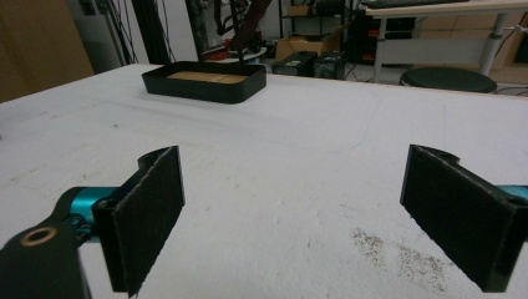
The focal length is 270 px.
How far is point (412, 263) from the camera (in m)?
0.154
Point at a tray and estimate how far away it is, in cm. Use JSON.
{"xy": [206, 85], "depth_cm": 38.6}
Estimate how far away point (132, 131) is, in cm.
33.5
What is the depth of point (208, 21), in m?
3.156
